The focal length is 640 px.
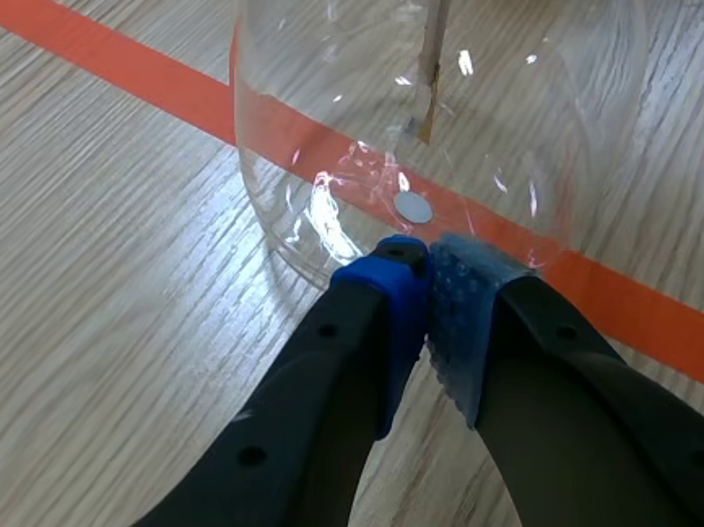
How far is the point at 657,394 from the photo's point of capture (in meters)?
0.090

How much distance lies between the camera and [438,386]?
0.163m

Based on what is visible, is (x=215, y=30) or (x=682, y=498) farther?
(x=215, y=30)

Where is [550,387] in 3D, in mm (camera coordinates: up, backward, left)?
(-20, -102, -32)

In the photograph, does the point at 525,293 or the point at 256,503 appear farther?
the point at 525,293

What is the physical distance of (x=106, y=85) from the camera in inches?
8.48

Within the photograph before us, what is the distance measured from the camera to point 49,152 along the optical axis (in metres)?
0.202

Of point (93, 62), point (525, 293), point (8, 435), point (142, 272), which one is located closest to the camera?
point (525, 293)

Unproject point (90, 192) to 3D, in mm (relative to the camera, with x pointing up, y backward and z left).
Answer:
(21, -194, 79)

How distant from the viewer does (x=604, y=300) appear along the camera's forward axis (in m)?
0.174

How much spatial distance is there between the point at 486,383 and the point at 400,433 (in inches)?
1.56

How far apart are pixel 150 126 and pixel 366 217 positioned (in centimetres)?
7.6

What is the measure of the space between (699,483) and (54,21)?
244 millimetres

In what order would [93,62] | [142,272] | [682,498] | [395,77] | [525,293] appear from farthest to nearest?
[395,77], [93,62], [142,272], [525,293], [682,498]

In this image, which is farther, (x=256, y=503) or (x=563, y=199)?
(x=563, y=199)

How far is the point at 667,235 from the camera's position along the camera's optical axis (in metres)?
0.184

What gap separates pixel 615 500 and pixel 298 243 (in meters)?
0.130

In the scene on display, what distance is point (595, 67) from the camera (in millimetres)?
218

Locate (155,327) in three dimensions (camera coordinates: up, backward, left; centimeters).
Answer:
(-1.7, -17.3, 5.2)

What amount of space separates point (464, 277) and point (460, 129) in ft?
0.389

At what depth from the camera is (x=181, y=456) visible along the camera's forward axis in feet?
0.513

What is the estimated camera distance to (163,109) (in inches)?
8.25

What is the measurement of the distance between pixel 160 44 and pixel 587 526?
0.663 ft
